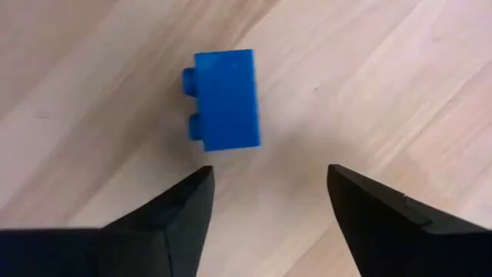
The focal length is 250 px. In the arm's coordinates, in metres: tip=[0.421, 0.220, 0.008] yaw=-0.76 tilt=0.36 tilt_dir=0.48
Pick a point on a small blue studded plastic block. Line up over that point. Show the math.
Small blue studded plastic block: pixel (224, 98)
Going straight down, the gripper lands at: (265, 178)
Gap right in the image ≈ -0.020 m
Gap up in the image ≈ 0.032 m
Image right, in the arm's axes = (cos(yaw), sin(yaw)) = (cos(-0.76), sin(-0.76)) = (0.725, -0.689)
Image up, in the arm's axes = (-sin(yaw), cos(yaw)) = (0.689, 0.725)
Move = gap right × image right + gap up × image up = -0.020 × (0.725, -0.689) + 0.032 × (0.689, 0.725) = (0.008, 0.037) m
Target = tip + move = (0.421, 0.220) + (0.008, 0.037) = (0.429, 0.257) m
Length of the move = √(0.008² + 0.037²) = 0.038 m
Lined up before the move (within 0.02 m)? 0.038 ≥ 0.02, so no
